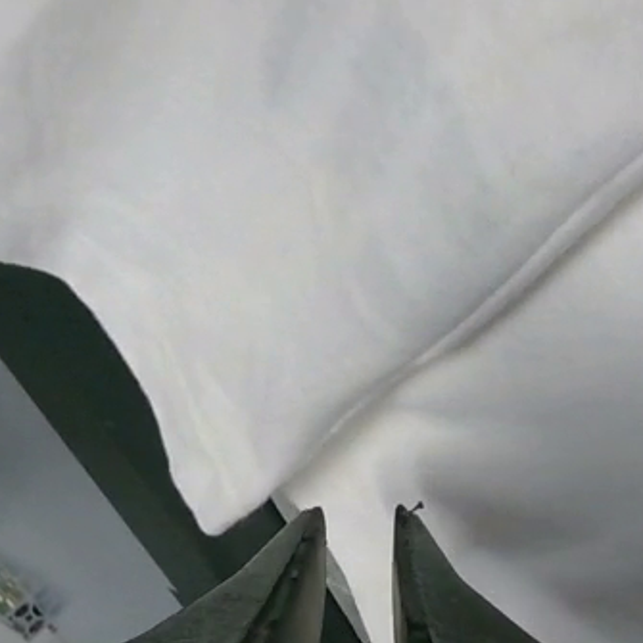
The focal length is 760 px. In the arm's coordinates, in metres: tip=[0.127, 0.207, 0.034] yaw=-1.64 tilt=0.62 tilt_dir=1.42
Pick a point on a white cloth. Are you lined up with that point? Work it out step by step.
White cloth: pixel (302, 189)
Where the gripper would land if lowered vertically: (424, 454)
Error right in the image ≈ -0.027 m
Error up in the image ≈ 0.053 m
Image right, in the arm's axes = (cos(yaw), sin(yaw)) = (cos(-1.64), sin(-1.64)) = (-0.069, -0.998)
Image up, in the arm's axes = (-sin(yaw), cos(yaw)) = (0.998, -0.069)
Move = error right × image right + error up × image up = -0.027 × (-0.069, -0.998) + 0.053 × (0.998, -0.069) = (0.055, 0.023) m
Goal = tip + move = (0.127, 0.207) + (0.055, 0.023) = (0.182, 0.230) m
Length of the move = √(0.055² + 0.023²) = 0.060 m
Lined up (within 0.02 m)? 0.060 ≥ 0.02, so no
